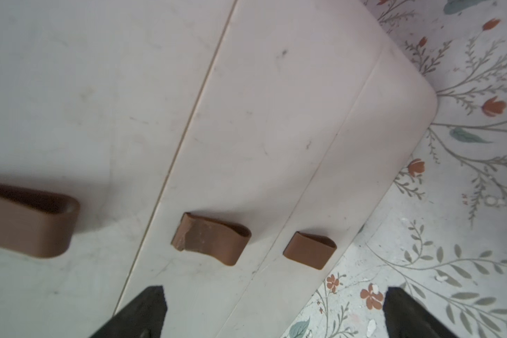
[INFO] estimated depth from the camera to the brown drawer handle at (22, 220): 8 centimeters
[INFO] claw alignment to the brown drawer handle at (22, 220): 9 centimeters left, 4 centimeters up
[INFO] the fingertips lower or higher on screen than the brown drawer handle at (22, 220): lower
